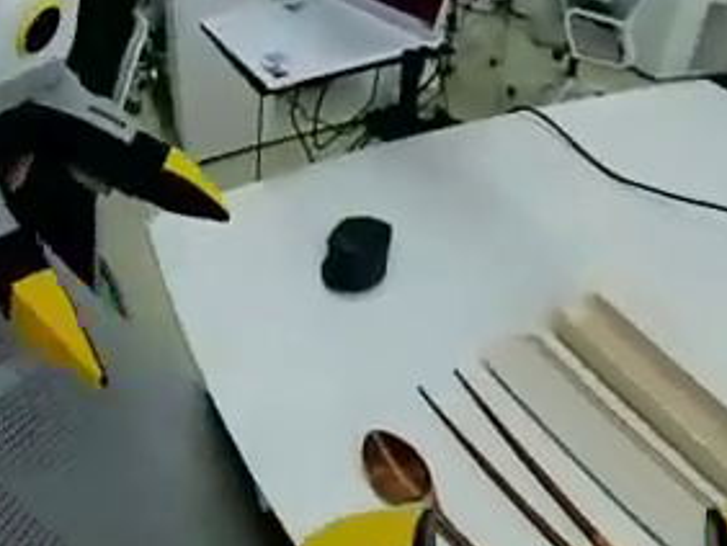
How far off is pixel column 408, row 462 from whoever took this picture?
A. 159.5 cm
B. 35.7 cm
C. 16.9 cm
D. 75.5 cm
B
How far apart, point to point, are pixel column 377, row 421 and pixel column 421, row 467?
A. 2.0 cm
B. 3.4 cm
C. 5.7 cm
C
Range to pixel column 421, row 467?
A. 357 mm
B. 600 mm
A
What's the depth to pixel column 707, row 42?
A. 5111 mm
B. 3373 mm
B
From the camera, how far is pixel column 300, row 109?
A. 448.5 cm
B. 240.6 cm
B
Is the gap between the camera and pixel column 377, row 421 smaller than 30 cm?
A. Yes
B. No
B
